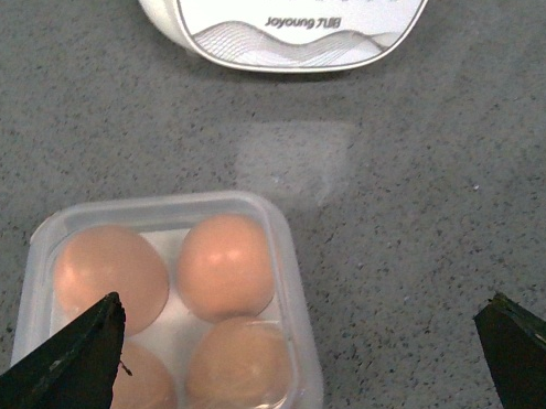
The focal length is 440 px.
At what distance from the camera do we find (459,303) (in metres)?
0.23

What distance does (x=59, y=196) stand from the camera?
239 mm

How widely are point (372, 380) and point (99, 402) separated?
0.15 meters

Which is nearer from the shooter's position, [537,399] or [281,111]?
[537,399]

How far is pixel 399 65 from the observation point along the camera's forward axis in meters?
0.35

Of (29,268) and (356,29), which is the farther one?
(356,29)

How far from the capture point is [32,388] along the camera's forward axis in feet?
0.22

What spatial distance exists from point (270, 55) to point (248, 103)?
1.40 inches

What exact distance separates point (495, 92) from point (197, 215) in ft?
0.91

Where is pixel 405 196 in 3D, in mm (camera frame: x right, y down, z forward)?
(80, -5, 271)

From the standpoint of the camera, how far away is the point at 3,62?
30.2 centimetres

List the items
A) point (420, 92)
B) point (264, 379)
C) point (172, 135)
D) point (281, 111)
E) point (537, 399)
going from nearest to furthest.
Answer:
point (537, 399), point (264, 379), point (172, 135), point (281, 111), point (420, 92)

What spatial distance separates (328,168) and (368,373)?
125mm

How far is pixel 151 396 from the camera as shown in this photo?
13.9cm

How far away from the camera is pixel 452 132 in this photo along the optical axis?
31.0 centimetres

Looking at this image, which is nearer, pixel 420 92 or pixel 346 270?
pixel 346 270

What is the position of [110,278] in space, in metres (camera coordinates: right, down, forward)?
(-0.057, 0.026, 0.154)

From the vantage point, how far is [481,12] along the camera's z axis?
16.33 inches

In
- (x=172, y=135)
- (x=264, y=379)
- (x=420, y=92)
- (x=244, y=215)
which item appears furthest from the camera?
(x=420, y=92)

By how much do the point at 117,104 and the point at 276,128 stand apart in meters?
0.10

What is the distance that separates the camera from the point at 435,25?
1.286ft

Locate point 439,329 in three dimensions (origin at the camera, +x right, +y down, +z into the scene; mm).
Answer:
(83, 62, 220)

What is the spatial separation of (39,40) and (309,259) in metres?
0.26
